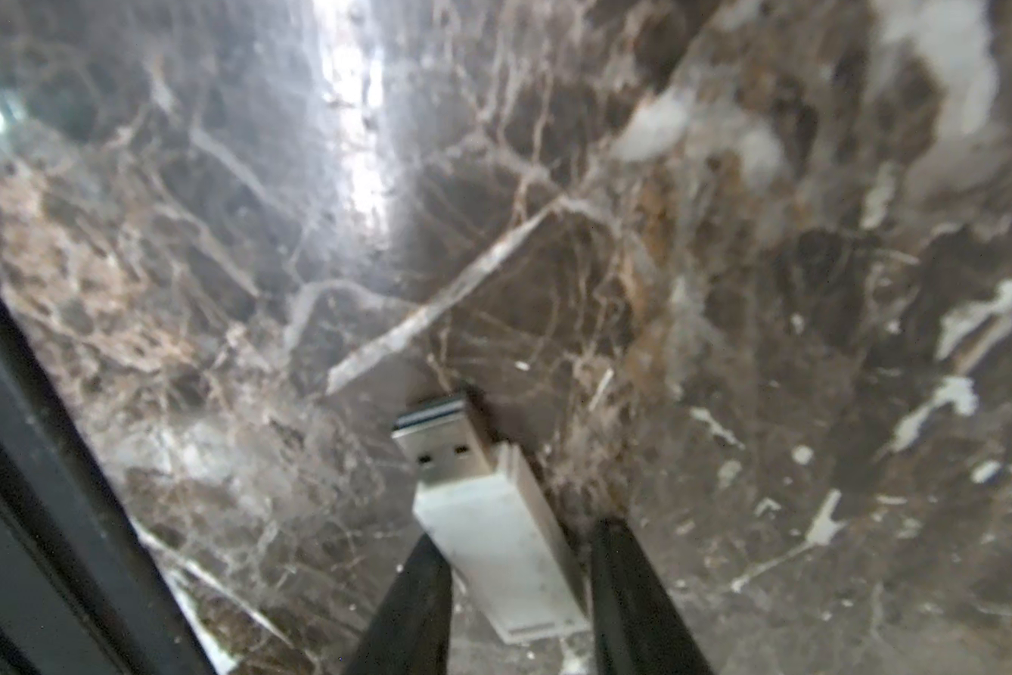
> Please check if the usb drive at (492, 507)'s width goes beyond 3.2 centimeters.
A) No
B) Yes
A) No
